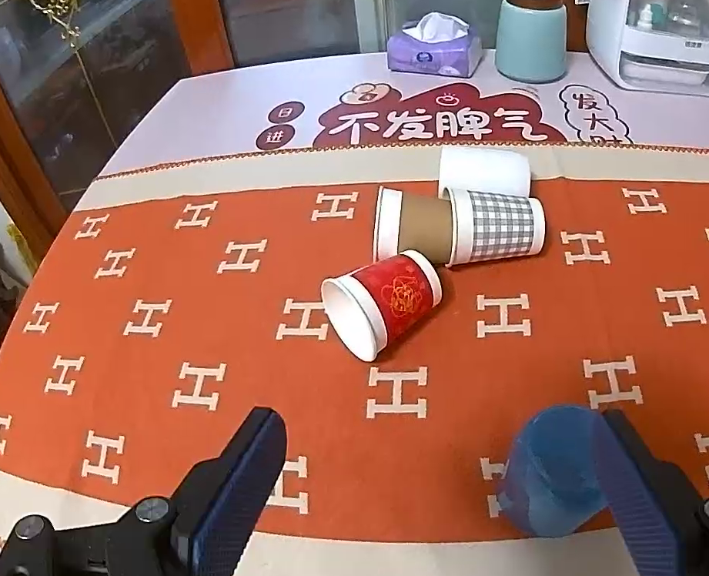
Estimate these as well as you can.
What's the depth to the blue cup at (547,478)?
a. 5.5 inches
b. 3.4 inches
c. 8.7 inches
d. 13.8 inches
c.
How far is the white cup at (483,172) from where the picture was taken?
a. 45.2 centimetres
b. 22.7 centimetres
a.
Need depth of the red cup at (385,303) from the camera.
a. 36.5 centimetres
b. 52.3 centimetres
a.
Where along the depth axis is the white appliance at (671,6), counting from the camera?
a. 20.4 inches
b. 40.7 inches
a.
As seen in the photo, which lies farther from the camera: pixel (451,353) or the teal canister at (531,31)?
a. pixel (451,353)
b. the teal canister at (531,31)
b.
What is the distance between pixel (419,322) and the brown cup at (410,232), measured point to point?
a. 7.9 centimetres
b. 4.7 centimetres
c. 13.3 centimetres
a.
